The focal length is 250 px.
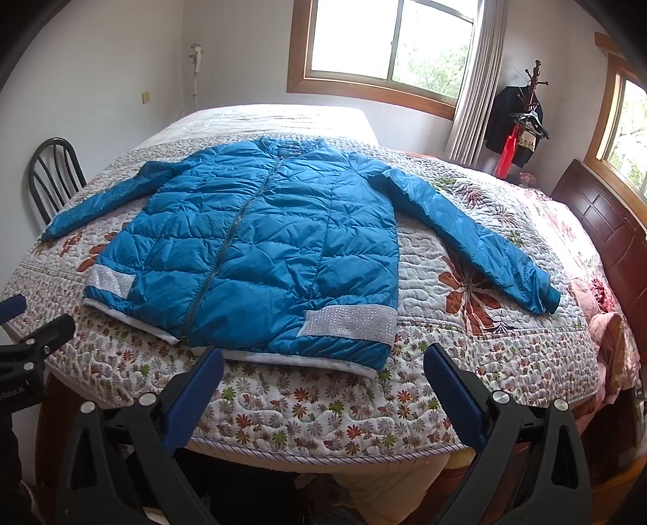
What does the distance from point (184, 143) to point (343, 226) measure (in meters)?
0.69

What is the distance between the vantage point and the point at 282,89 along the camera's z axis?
5.242ft

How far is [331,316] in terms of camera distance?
245 millimetres

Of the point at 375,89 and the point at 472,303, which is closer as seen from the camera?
the point at 472,303

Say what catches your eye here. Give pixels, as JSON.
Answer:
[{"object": "dark wooden headboard", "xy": [607, 226]}]

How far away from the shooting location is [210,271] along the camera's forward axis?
277 mm

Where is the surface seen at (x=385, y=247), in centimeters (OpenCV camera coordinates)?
(8.1, -3.6, 31.6)

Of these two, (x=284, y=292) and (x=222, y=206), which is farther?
(x=222, y=206)

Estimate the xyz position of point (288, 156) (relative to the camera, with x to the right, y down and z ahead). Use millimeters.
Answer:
(-84, -284, 540)

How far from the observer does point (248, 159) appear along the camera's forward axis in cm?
51.1

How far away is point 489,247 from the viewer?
413 mm

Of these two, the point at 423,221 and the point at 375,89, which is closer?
the point at 423,221

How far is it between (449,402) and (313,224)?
0.29 m

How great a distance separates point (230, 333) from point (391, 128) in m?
2.18

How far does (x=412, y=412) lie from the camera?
0.21 m

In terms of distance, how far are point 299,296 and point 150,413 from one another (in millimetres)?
222

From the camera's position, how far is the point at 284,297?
259mm

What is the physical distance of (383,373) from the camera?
0.768 feet
